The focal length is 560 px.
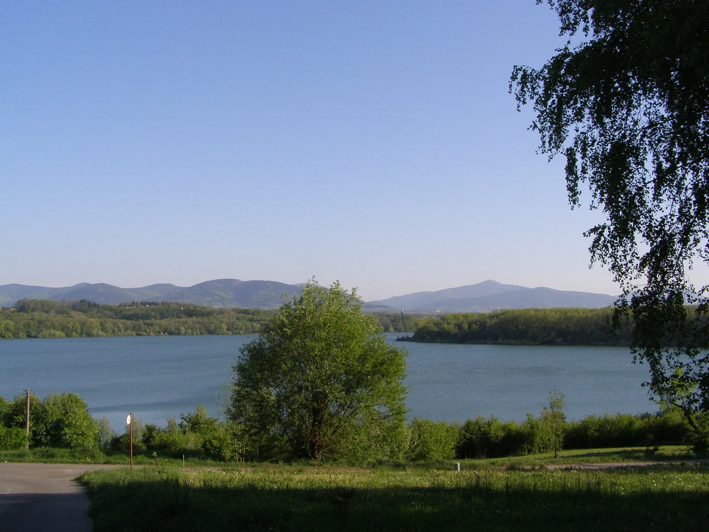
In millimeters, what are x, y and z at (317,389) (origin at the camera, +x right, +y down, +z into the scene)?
(-1510, 5118, 23203)

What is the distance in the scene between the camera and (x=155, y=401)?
4944 cm

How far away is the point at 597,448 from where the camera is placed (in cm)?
3222

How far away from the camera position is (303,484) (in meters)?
10.8

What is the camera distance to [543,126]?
10641mm

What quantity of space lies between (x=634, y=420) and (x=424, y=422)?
12.6 meters

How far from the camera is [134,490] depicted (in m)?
10.3

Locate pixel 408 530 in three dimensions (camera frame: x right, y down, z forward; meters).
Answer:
(0.67, 3.27, 6.94)

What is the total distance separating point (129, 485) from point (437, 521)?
6.96 m

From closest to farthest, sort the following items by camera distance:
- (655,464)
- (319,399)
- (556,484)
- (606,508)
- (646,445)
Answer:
(606,508), (556,484), (655,464), (319,399), (646,445)

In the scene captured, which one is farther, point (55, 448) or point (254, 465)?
point (55, 448)

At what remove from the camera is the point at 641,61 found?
895cm

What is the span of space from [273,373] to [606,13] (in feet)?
60.7

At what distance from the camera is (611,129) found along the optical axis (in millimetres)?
10023

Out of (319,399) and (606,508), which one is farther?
(319,399)

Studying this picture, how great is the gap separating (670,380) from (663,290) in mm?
1582

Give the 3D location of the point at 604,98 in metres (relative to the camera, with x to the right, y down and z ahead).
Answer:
(4.33, -2.89, 9.72)

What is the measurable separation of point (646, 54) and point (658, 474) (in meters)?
10.1

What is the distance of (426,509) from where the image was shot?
7.84m

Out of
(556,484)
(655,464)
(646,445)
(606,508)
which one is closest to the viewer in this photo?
(606,508)

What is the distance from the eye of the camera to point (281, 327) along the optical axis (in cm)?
2419

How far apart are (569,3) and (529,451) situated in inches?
1037

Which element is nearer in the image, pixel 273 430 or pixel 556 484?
pixel 556 484
